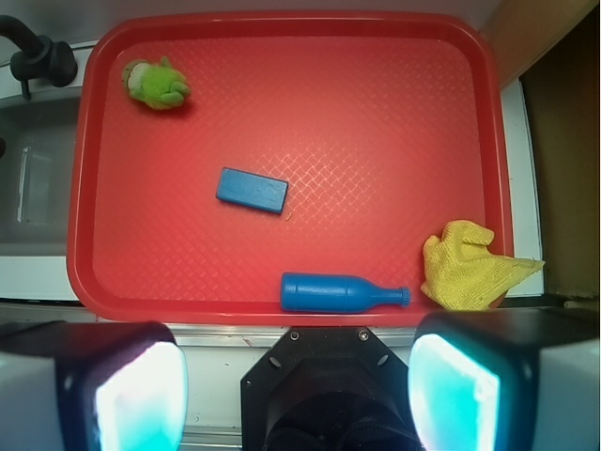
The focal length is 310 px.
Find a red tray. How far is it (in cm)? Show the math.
Pixel: (376, 113)
Edge pixels: (73, 169), (506, 169)
Span in the image = 506 - 73 = 433 px
True span ≈ 45.2 cm
Depth = focal length × true span / span in the image = 310 × 45.2 / 433 = 32.4 cm
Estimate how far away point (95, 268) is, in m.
0.323
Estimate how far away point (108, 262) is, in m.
0.322
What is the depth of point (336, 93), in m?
0.336
